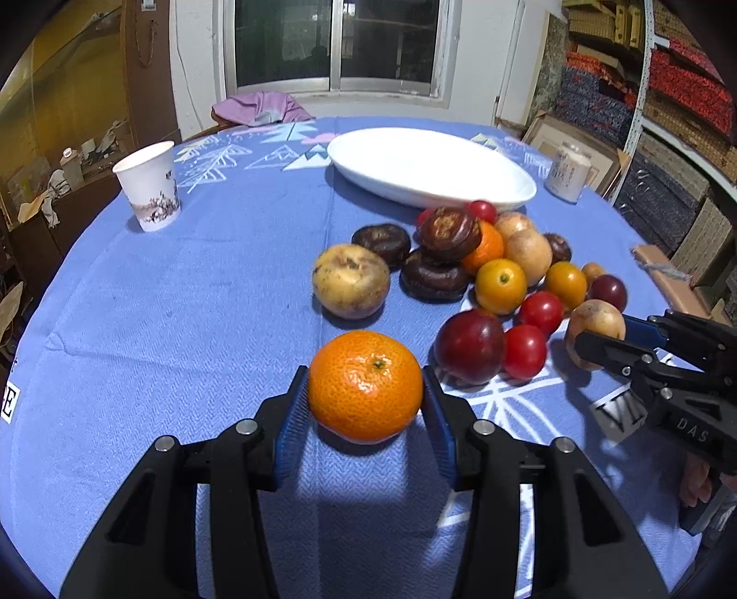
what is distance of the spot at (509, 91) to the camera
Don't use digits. one hundred six centimetres
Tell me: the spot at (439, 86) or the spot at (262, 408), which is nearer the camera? the spot at (262, 408)
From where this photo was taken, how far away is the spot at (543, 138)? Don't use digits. one hundred ten centimetres
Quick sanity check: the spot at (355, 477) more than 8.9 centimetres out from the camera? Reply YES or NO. YES
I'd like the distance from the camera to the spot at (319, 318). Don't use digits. seventeen centimetres
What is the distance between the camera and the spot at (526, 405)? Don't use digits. fourteen centimetres
